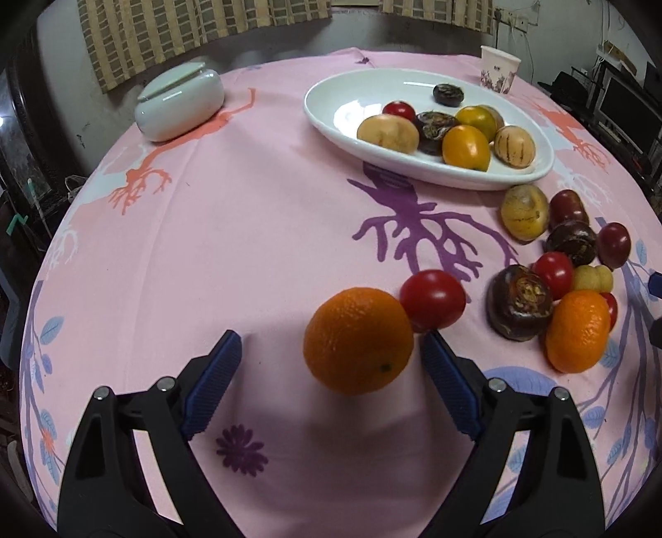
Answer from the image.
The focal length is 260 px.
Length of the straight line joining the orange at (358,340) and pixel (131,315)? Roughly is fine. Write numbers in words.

Fifteen centimetres

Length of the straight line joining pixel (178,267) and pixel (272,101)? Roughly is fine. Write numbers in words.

Twenty-five centimetres

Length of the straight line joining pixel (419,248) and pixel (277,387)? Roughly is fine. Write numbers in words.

Eleven centimetres

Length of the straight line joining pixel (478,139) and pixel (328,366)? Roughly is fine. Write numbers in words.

Seventeen centimetres

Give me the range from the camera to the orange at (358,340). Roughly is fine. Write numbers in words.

Eight centimetres

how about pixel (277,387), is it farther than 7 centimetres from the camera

Yes

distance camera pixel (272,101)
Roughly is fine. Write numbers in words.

Twenty-seven centimetres

